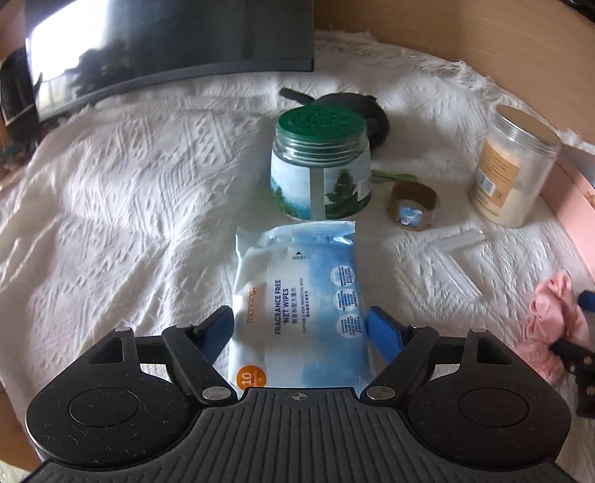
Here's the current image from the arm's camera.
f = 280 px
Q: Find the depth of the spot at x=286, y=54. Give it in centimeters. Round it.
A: ~26 centimeters.
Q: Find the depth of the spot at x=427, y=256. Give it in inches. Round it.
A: ~8 inches.
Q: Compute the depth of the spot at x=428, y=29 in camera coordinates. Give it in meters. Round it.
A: ~0.28 meters.
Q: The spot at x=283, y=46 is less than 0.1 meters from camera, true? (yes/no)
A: No.
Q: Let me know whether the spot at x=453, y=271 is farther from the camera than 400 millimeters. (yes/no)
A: No.
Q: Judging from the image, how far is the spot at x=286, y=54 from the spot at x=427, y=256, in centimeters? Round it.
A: ~27 centimeters.
